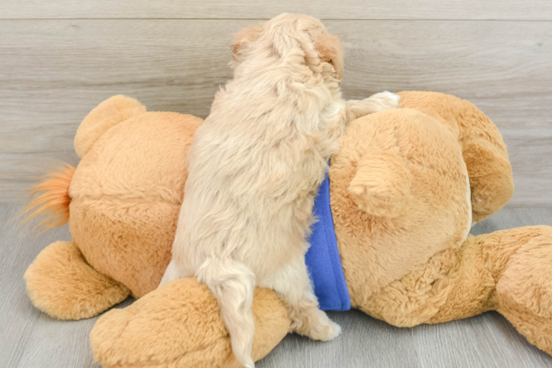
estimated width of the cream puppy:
11.3 centimeters
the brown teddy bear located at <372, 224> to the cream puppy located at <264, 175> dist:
11.1 centimeters
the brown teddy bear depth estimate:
66.1 centimeters
